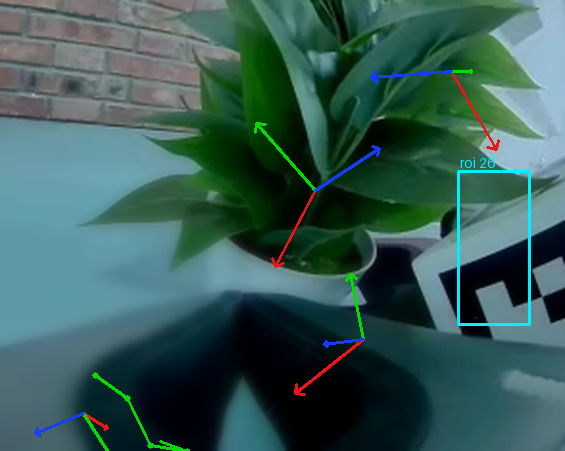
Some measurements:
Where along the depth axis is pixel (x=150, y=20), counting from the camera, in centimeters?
~46.8 centimetres
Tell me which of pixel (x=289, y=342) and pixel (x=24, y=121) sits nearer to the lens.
Pixel (x=289, y=342)
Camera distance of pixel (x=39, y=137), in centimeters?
~37.7 centimetres
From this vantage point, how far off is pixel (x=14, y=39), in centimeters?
~33.2 centimetres
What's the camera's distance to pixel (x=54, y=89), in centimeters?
~43.2 centimetres
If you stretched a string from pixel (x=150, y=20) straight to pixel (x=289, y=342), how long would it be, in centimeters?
~66.0 centimetres
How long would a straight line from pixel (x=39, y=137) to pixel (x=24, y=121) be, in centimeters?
~10.6 centimetres
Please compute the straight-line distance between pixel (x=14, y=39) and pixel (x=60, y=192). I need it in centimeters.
~40.8 centimetres
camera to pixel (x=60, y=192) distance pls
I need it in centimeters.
~27.1 centimetres
